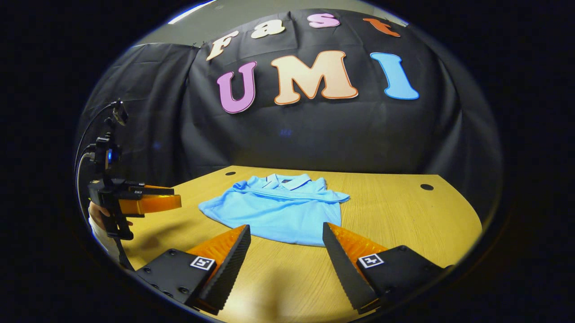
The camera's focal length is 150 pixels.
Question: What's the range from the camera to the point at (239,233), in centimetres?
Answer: 11.9 centimetres

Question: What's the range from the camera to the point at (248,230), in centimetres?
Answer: 13.4 centimetres

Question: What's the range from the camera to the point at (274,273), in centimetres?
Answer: 15.8 centimetres

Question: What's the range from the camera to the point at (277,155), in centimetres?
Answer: 69.0 centimetres

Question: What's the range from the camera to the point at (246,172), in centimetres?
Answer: 69.0 centimetres

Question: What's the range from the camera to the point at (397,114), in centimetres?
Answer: 41.1 centimetres

